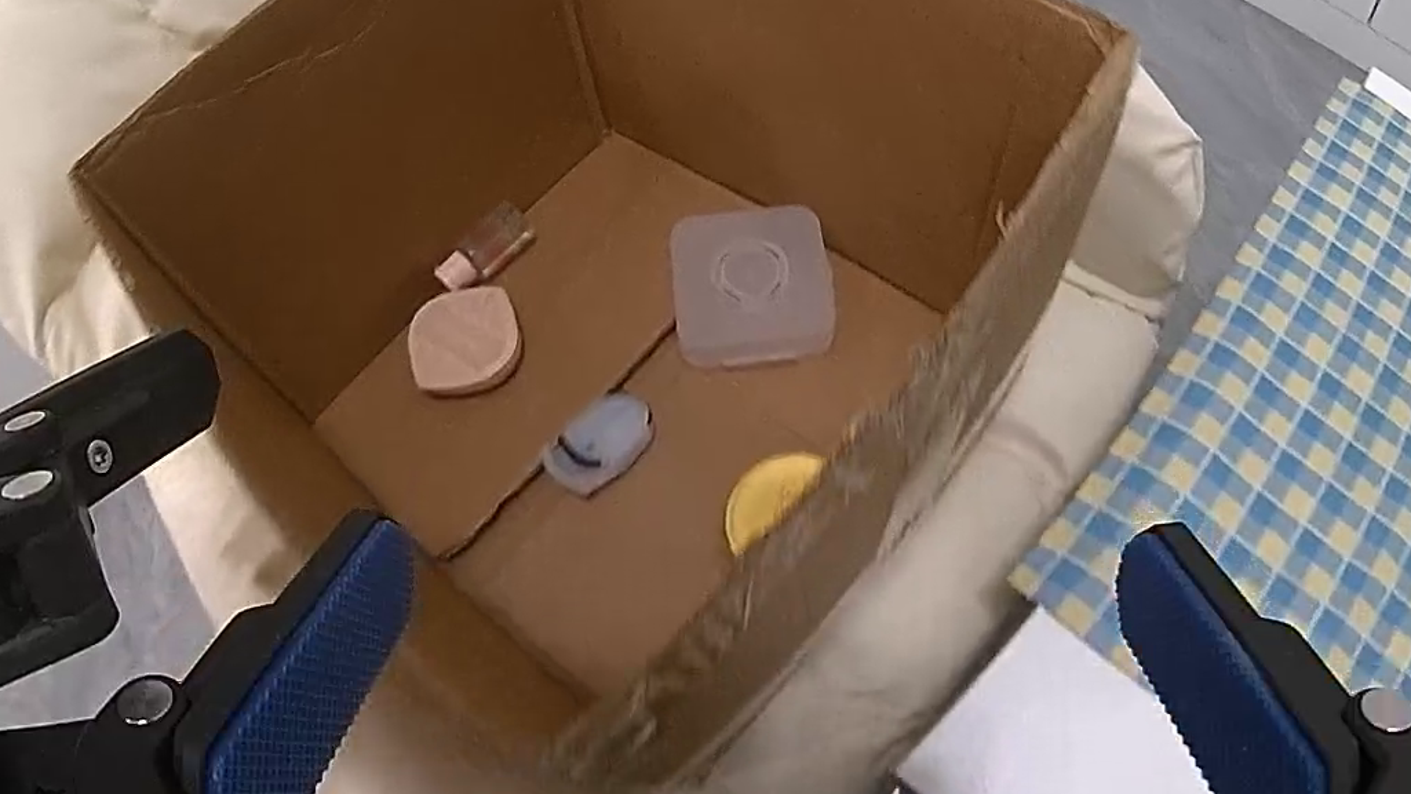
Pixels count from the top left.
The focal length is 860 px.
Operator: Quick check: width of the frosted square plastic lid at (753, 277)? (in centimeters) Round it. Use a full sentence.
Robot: The width across the frosted square plastic lid at (753, 277) works out to 8 centimeters.
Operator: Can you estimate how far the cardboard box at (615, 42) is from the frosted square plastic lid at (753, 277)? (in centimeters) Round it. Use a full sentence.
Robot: The frosted square plastic lid at (753, 277) and the cardboard box at (615, 42) are 15 centimeters apart.
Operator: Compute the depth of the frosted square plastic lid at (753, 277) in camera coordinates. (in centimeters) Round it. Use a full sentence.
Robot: Along the camera's viewing axis, the frosted square plastic lid at (753, 277) is 43 centimeters out.
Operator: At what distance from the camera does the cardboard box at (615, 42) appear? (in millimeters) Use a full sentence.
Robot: In this image, the depth of the cardboard box at (615, 42) is roughly 456 millimeters.
